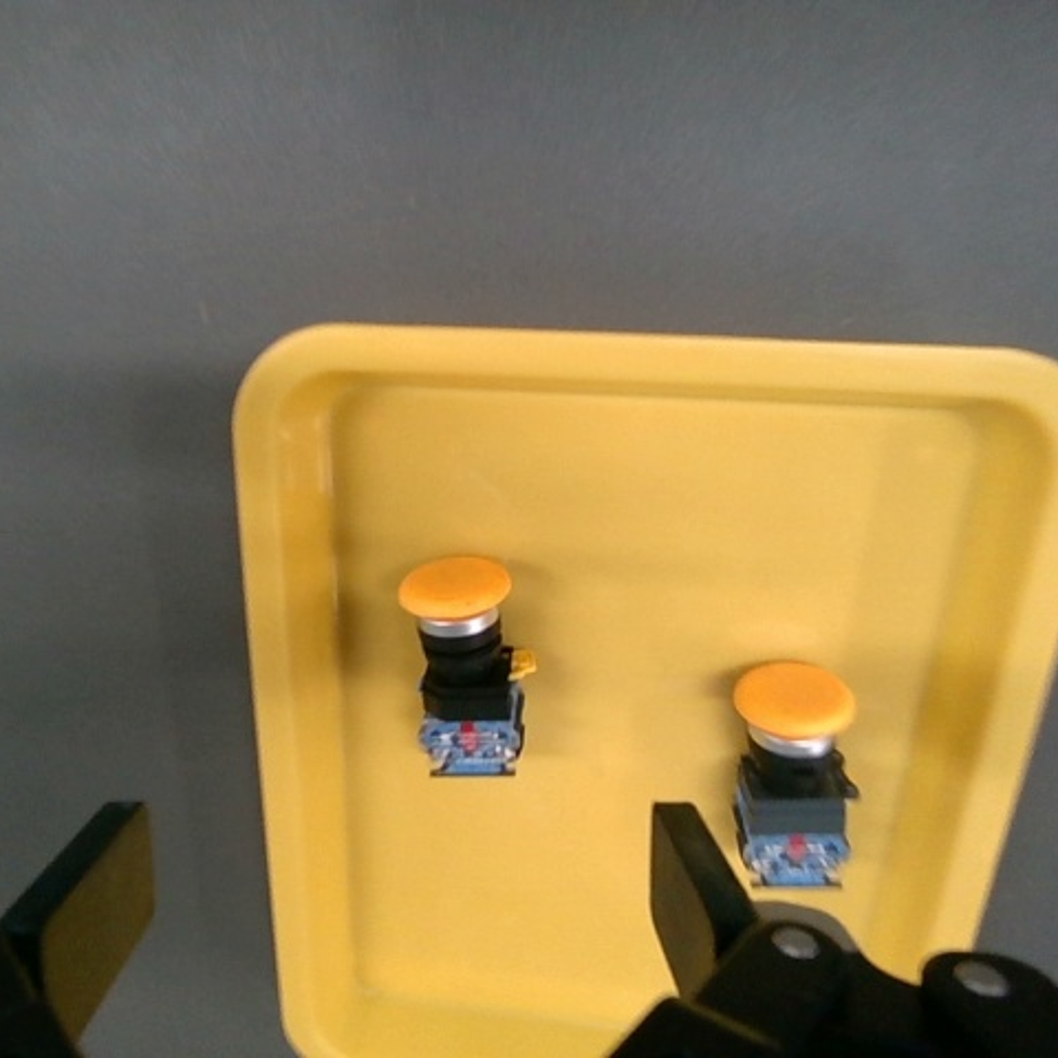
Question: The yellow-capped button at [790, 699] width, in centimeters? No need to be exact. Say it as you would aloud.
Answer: four centimetres

